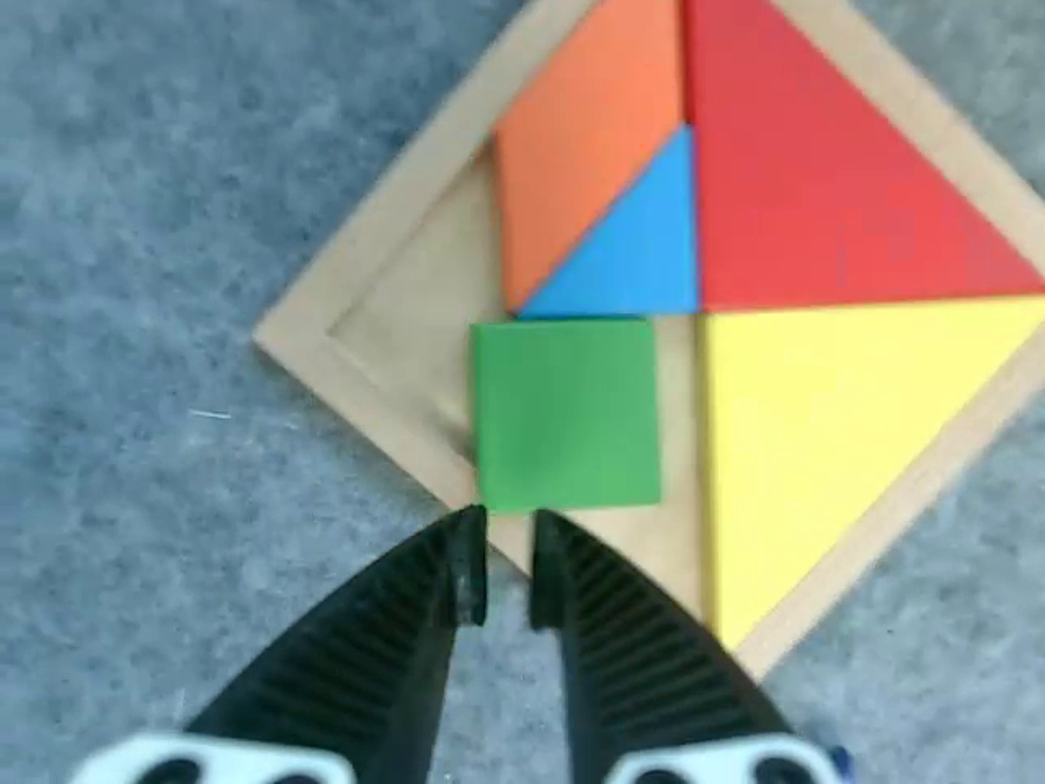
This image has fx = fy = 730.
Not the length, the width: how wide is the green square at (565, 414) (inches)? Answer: Around 1.4 in across.
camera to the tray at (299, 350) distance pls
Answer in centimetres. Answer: Somewhere near 14.1 cm.
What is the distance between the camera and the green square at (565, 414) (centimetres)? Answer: About 14.2 cm from the camera.
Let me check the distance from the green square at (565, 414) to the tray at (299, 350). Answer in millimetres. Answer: They're about 52 mm apart.
